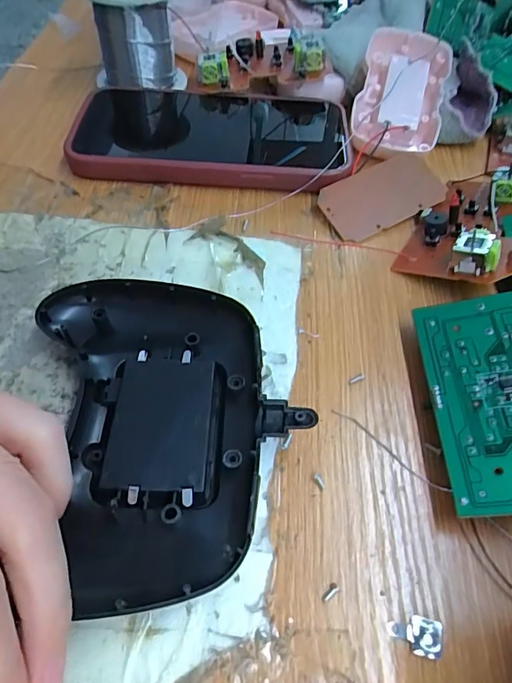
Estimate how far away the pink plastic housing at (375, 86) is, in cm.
29.3
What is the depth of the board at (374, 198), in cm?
25.9
